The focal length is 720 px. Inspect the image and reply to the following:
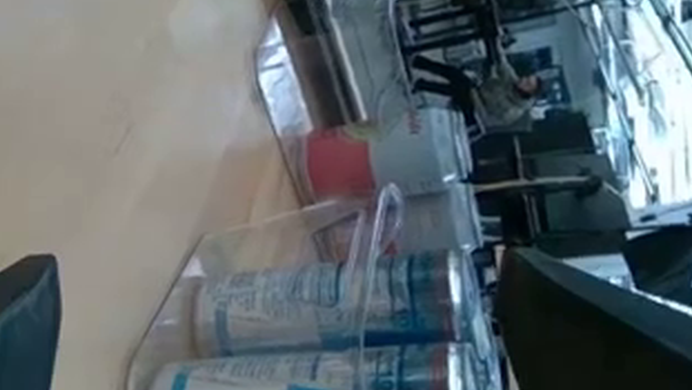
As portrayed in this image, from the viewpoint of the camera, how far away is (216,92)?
459 millimetres

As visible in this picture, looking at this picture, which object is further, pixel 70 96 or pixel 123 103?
pixel 123 103

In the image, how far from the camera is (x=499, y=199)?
3.747 m

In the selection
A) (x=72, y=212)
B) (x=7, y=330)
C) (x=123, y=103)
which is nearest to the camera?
(x=7, y=330)

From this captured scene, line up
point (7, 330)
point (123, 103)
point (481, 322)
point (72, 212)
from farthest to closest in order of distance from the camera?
point (481, 322), point (123, 103), point (72, 212), point (7, 330)

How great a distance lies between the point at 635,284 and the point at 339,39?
2.610m

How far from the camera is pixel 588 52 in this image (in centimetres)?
422.7

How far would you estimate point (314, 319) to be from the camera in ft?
1.072

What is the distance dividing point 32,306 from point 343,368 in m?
0.217

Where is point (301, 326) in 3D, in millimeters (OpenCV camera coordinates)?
(-21, 58, 328)

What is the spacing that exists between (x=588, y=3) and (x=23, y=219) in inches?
170.06

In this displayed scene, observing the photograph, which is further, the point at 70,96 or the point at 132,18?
the point at 132,18

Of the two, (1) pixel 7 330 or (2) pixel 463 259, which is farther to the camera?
(2) pixel 463 259

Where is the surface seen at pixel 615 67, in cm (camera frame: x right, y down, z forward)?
(144.4, -70.5, 429.4)

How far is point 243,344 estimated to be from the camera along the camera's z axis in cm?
33.9

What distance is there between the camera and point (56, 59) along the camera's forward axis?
0.943 feet

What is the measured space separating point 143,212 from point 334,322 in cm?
10.4

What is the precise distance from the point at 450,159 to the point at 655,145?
4.091 metres

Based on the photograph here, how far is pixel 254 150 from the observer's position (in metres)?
0.514

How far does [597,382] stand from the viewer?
9.1 centimetres

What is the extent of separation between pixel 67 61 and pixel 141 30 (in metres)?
0.081

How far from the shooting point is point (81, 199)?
290 mm

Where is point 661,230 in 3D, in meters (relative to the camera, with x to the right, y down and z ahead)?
(1.192, 0.132, 3.081)
